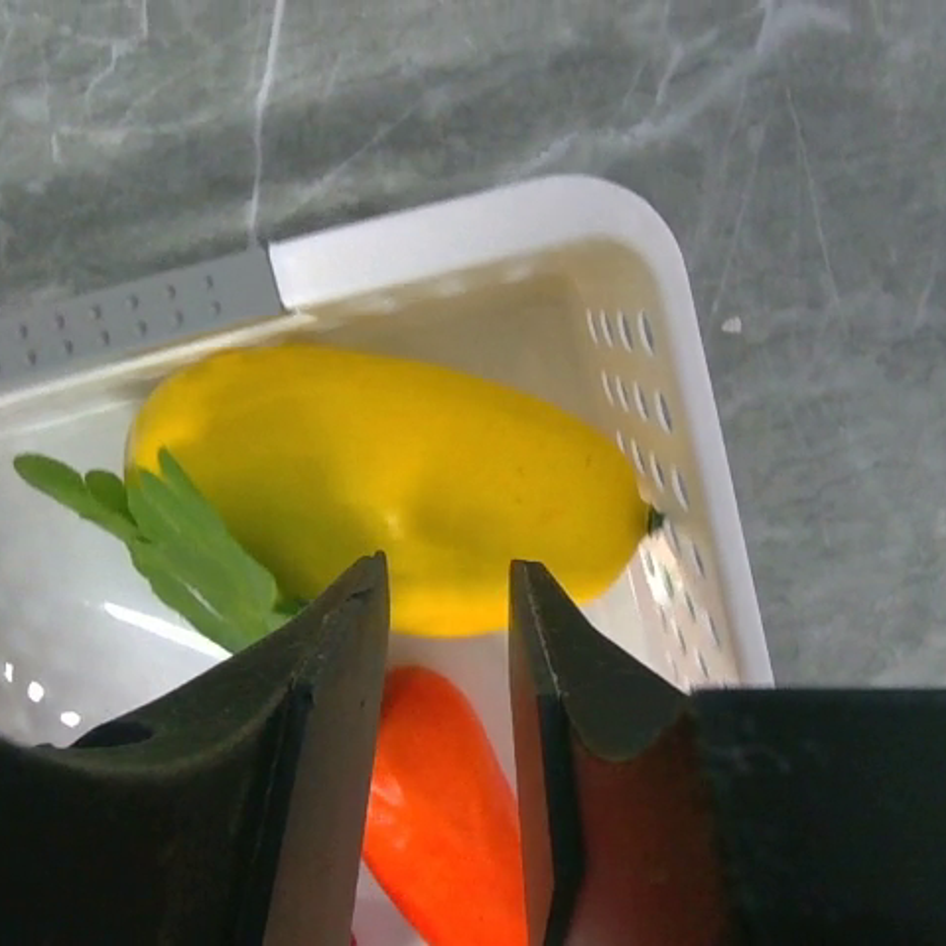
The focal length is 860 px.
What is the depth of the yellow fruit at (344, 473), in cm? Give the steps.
Physical span: about 10.7 cm
Edges: (142, 409), (625, 563)
Span in the image = sqrt((625 - 142)^2 + (563 - 409)^2) = 507 px
Depth = focal length * physical span / span in the image = 860 * 10.7 / 507 = 18.1 cm
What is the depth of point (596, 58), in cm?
21.1
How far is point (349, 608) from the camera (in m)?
0.11
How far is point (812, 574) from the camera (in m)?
0.24
